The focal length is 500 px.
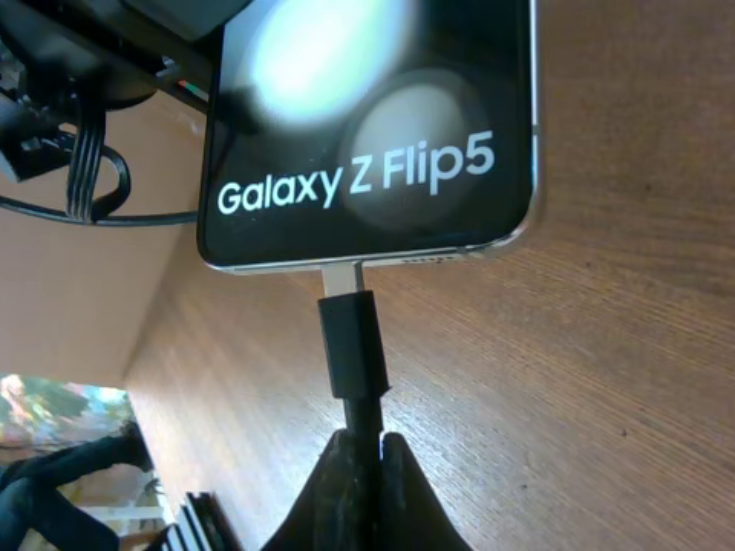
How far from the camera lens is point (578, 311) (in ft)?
0.801

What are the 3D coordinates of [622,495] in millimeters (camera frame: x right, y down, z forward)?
(108, 93, 207)

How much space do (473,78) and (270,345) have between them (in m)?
0.394

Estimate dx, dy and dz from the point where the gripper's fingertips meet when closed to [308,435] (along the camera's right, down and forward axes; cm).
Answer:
(-4.6, 8.6, 28.0)

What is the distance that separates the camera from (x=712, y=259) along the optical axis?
0.676 feet

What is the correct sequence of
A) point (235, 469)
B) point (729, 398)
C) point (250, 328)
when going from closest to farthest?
1. point (729, 398)
2. point (235, 469)
3. point (250, 328)

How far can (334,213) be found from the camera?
0.296 feet

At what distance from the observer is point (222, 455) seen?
0.461 metres

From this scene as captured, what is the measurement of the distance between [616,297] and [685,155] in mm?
73

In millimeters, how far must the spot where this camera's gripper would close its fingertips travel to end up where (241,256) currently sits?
47

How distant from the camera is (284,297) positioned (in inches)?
17.92

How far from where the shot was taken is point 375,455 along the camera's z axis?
85 millimetres

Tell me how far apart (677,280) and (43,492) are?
169.7cm

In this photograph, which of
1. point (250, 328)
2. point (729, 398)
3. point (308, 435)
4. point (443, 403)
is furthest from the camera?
point (250, 328)

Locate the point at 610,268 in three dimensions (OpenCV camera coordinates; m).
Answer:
(0.118, -0.003, 0.238)

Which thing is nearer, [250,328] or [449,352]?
[449,352]

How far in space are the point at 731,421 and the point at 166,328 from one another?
2.017 ft

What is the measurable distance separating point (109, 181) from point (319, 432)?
414 mm

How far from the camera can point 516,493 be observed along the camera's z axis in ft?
0.794

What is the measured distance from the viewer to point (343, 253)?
88 millimetres

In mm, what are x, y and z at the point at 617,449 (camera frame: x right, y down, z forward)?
(109, 76, 214)

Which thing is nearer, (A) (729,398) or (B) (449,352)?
(A) (729,398)

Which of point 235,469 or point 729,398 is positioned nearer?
point 729,398

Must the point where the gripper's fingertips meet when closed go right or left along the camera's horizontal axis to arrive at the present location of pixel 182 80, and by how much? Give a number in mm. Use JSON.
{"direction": "left", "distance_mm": 49}

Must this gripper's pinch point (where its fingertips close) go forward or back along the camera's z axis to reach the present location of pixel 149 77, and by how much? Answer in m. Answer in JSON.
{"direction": "forward", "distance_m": 0.033}

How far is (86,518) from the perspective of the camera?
4.722 feet

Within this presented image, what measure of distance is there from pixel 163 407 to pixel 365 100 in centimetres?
58.6
